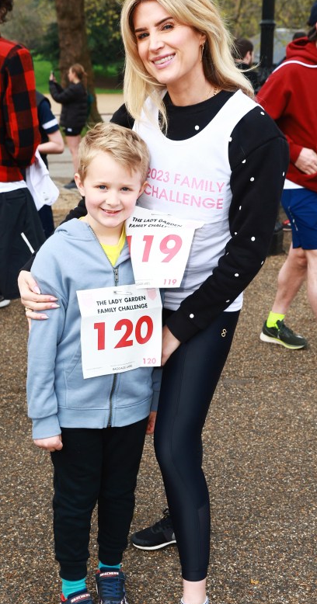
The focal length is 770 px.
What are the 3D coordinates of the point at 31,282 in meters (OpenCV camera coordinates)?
(-0.37, -0.05, 2.23)

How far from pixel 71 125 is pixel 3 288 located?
8.48 m

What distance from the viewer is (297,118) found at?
4.58 meters

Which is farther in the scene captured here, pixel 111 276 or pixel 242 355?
pixel 242 355

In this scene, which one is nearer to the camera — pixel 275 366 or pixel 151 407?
pixel 151 407

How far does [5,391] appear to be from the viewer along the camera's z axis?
14.5 feet

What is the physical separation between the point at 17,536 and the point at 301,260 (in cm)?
265

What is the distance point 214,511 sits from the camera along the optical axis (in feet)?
10.5

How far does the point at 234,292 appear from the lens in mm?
2235

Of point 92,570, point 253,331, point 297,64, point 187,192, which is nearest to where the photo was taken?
point 187,192

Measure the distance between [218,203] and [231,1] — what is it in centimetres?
2254

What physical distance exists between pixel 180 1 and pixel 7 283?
75.4 inches

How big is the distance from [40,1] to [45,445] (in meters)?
43.3

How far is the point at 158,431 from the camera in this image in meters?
2.36

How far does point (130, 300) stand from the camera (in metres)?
2.29

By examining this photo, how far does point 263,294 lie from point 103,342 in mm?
4175

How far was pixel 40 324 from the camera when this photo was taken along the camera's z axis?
2.21 m

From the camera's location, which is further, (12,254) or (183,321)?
(12,254)

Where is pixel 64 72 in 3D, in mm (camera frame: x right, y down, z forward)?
(-1953, -4781, 16260)

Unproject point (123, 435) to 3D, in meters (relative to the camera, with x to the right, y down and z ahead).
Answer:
(-0.11, 0.41, 2.38)

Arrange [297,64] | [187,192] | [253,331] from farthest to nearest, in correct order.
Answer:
[253,331]
[297,64]
[187,192]

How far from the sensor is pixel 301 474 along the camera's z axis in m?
3.47

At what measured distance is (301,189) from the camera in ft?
15.2
